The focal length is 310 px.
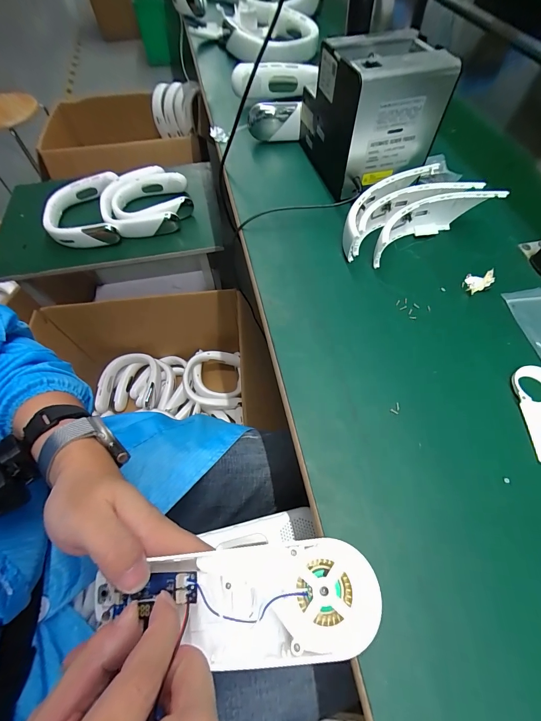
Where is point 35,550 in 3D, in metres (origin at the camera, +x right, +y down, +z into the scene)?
(-0.205, 0.166, 0.269)

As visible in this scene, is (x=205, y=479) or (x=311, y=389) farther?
(x=205, y=479)

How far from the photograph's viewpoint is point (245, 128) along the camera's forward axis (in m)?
0.55

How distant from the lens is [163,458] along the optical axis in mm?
398

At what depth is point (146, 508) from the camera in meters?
0.21

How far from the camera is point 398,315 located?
1.175 ft

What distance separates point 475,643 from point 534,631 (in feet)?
0.14

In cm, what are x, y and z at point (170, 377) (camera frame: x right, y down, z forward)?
(-35.9, 6.3, 110.9)

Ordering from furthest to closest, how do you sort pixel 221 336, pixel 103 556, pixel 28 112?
1. pixel 28 112
2. pixel 221 336
3. pixel 103 556

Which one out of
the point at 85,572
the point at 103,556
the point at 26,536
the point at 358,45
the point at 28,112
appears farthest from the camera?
the point at 28,112

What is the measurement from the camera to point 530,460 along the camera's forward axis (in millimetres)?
274

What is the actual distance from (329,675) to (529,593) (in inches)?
8.61

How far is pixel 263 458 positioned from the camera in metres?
0.43

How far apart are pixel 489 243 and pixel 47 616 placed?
64.9cm

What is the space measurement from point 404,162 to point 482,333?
270 mm

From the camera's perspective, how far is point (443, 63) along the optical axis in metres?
0.35

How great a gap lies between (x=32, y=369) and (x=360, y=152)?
18.98 inches

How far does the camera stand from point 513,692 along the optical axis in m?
0.20

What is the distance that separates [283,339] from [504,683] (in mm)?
311

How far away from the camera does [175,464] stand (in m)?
0.40

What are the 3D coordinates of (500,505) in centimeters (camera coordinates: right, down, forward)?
(19.2, 12.1, 25.8)

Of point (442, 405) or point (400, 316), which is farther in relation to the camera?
point (400, 316)

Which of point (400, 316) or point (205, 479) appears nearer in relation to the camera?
point (400, 316)
